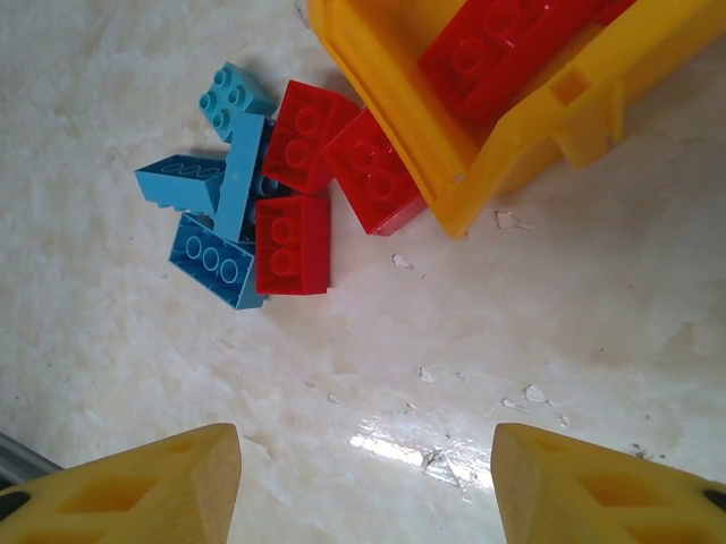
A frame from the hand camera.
Is the small red lego at pixel (293, 223) narrow enough to be grasped by fingers that can open only to 0.07 m?
Yes
The location of the blue brick at pixel (220, 263): how do I move the small red lego at pixel (293, 223) there, using the camera's left/right, up/down and forward/back? Answer in m.
Left by 0.044 m; down by 0.019 m; forward by 0.026 m
